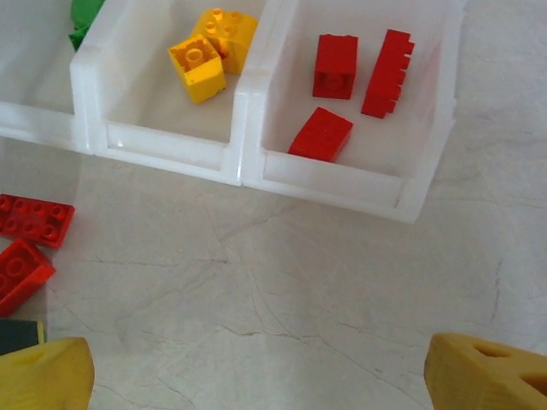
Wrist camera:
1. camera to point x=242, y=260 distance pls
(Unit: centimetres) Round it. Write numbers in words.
twenty-nine centimetres
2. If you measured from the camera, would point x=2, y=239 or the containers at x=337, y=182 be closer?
the containers at x=337, y=182
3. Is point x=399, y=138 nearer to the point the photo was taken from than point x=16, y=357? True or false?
false
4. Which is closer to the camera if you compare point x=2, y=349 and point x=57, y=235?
point x=2, y=349
